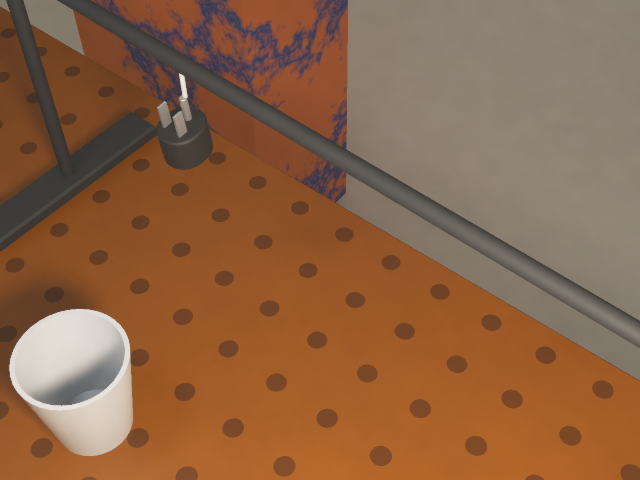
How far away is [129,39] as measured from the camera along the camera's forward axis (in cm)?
55.1

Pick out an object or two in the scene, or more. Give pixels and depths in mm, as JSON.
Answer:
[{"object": "charger", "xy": [183, 135], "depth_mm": 564}]

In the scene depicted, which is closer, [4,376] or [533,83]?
[4,376]

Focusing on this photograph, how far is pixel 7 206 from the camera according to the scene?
0.734 metres

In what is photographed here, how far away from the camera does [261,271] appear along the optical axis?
70.6 centimetres

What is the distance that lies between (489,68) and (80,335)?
1796 mm

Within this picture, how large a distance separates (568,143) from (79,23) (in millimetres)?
1047

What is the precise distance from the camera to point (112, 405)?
0.571m

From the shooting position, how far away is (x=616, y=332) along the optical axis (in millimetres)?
422

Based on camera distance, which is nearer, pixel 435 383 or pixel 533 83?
pixel 435 383

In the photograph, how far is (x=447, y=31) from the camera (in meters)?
2.342

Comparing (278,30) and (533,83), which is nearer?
(278,30)

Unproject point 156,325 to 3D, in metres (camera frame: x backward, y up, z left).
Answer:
(-0.677, -0.060, 0.114)

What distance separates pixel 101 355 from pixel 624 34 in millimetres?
2001

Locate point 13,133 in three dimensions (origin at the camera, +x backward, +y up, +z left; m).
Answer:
(-0.801, 0.088, 0.254)

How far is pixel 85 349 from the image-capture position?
61.3 centimetres

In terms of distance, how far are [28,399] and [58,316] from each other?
5.8 cm

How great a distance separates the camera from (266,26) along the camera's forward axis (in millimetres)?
1477
